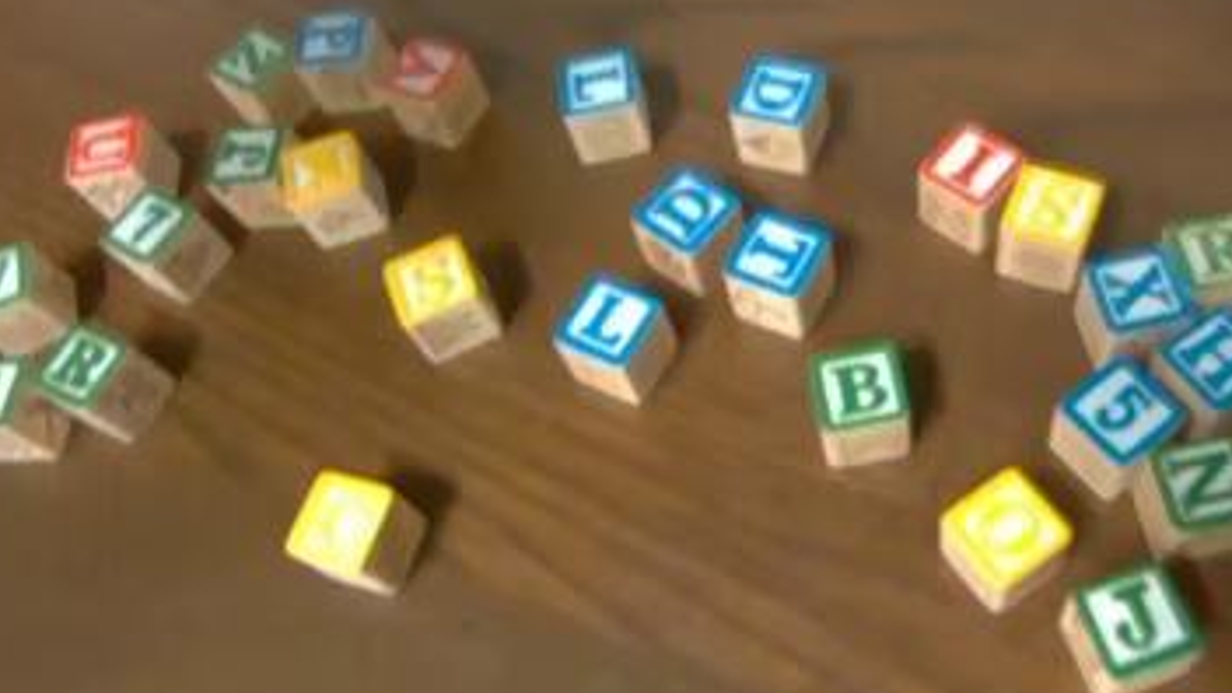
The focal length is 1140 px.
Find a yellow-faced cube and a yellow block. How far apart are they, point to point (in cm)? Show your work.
Yellow-faced cube: pixel (358, 530), depth ≈ 38.2 cm
Yellow block: pixel (1002, 523), depth ≈ 35.7 cm
Gap in the image plane ≈ 21.2 cm
Depth gap = 38.2 − 35.7 = 2.5 cm
Total distance = √(gap in the image plane² + depth gap²) = √(21.2² + 2.5²) = 21.3 cm
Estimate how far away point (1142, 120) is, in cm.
45.3
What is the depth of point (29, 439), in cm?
43.0
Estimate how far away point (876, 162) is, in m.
0.459
